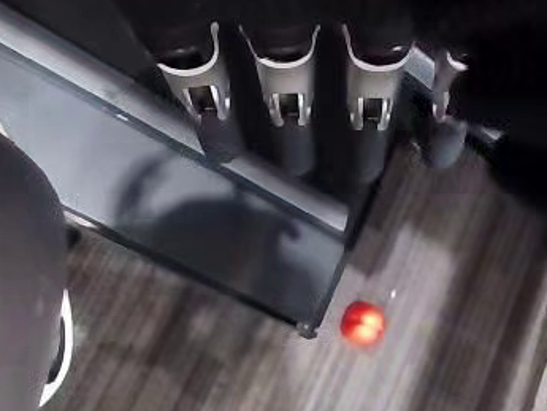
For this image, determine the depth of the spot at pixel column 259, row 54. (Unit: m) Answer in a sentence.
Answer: The image puts the spot at pixel column 259, row 54 at a depth of 0.125 m.
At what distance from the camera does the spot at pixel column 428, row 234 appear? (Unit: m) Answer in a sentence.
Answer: The distance between the lens and the spot at pixel column 428, row 234 is 0.715 m.
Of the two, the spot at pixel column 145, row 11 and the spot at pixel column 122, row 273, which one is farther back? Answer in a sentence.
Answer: Of the spot at pixel column 145, row 11 and the spot at pixel column 122, row 273, the one with the larger depth is the spot at pixel column 122, row 273.
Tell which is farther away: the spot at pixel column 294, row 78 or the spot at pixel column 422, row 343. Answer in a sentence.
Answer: Of the spot at pixel column 294, row 78 and the spot at pixel column 422, row 343, the one with the larger depth is the spot at pixel column 422, row 343.
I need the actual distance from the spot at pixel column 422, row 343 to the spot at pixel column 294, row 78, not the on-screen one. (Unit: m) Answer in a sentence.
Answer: The actual distance between the spot at pixel column 422, row 343 and the spot at pixel column 294, row 78 is close to 0.631 m.
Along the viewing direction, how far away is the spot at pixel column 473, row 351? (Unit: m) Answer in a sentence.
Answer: From the lens, the spot at pixel column 473, row 351 is about 0.694 m away.
